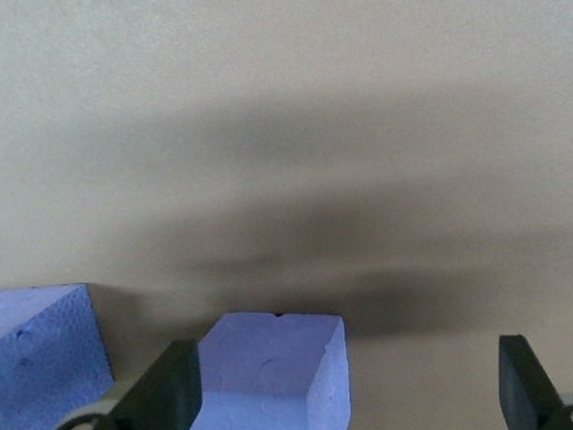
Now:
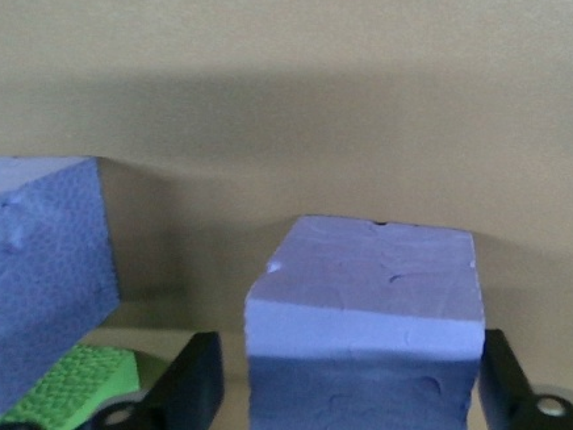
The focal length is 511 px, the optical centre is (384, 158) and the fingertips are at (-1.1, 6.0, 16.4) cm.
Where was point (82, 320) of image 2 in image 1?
[83, 399]
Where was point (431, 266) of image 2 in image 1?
[296, 350]
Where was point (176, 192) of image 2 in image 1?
[141, 302]
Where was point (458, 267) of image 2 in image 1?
[314, 350]
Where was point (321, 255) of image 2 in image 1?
[223, 348]
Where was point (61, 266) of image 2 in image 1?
[64, 365]
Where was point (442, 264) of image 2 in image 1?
[304, 348]
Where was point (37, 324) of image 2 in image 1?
[49, 408]
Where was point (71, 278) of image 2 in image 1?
[73, 371]
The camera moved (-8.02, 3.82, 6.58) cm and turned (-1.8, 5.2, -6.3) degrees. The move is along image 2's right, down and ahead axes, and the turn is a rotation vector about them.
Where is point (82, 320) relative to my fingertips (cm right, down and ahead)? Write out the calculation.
Match in image 1: (83, 399)
Lens distortion: small
Corrected for the turn = (83, 399) rotated by (1.8, -5.2, 6.3) degrees = (-4, 356)
Disparity in x = -4 - 82 = -86 px
Pixels from centre = -4 - 384 = -388 px
Depth = (focal length · move right - pixels from centre · move ahead) / disparity = (511 · (-8.02) - (-388) · 6.58) / (-86) = (-4098.22 - (-2553.04)) / (-86) = -1545.18 / (-86) = 18.0 cm
Right of the camera ≈ -10.8 cm
Down from the camera ≈ 5.8 cm
From the fingertips = (right, down, depth) - fingertips = (-10.8, 5.8, 18.0) - (-1.1, 6.0, 16.4) = (-9.7, -0.2, 1.6) cm
If I closed now, would that point be between the fingertips? no
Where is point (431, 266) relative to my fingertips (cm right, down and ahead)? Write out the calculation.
Match in image 1: (296, 350)
Lens distortion: small
Corrected for the turn = (296, 350) rotated by (1.8, -5.2, 6.3) degrees = (229, 322)
Disparity in x = 229 - 431 = -202 px
Pixels from centre = 229 - 384 = -155 px
Depth = (focal length · move right - pixels from centre · move ahead) / disparity = (511 · (-8.02) - (-155) · 6.58) / (-202) = (-4098.22 - (-1019.9)) / (-202) = -3078.32 / (-202) = 15.2 cm
Right of the camera = (x - centre x) · depth / focal length = (431 - 384) · 15.2 / 511 = 1.4 cm
Down from the camera = (y - centre y) · depth / focal length = (266 - 158) · 15.2 / 511 = 3.2 cm
From the fingertips = (right, down, depth) - fingertips = (1.4, 3.2, 15.2) - (-1.1, 6.0, 16.4) = (2.5, -2.8, -1.2) cm
If I closed now, would that point be between the fingertips? no
